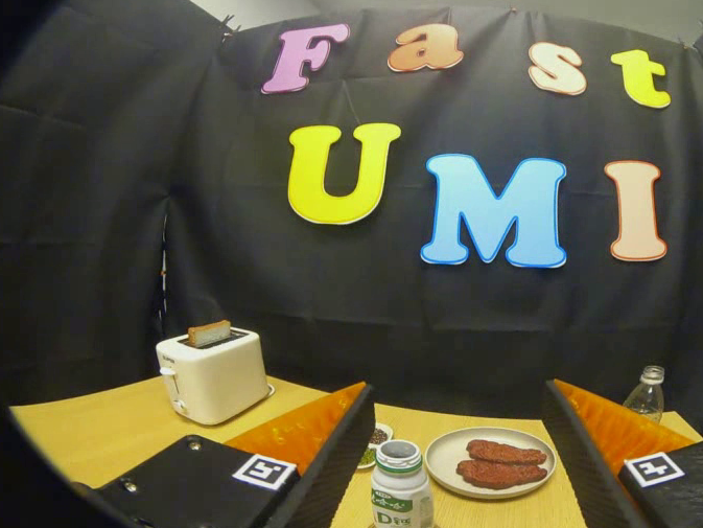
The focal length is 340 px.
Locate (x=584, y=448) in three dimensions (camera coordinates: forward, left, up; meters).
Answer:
(0.072, -0.064, -0.067)

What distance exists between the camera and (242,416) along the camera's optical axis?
60.1 centimetres

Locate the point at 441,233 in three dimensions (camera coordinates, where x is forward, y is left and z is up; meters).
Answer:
(0.773, -0.207, 0.081)

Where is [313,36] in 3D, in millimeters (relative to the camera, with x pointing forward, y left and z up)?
(967, 219, 905)

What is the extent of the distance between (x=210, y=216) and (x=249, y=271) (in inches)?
10.38

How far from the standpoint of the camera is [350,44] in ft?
2.99

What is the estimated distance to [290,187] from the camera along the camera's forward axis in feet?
3.08

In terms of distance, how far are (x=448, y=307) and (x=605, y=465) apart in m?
0.72

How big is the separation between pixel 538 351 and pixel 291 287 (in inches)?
25.66

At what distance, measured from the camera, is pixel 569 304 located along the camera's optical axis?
0.66 meters

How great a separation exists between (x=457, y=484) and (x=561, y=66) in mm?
1118

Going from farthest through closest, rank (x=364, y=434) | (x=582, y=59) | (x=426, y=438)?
(x=582, y=59)
(x=426, y=438)
(x=364, y=434)

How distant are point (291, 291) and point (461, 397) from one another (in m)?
0.54

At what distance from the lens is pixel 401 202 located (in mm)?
814

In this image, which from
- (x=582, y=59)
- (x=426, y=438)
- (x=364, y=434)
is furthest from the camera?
(x=582, y=59)

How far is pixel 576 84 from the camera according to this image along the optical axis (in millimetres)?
648

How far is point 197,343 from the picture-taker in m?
0.60

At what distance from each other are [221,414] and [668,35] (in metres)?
1.78

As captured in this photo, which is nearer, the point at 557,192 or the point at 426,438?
the point at 426,438

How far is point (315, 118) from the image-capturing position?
3.042 ft

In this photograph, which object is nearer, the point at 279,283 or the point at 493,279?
the point at 493,279

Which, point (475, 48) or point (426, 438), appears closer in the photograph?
point (426, 438)

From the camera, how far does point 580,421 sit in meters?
0.09
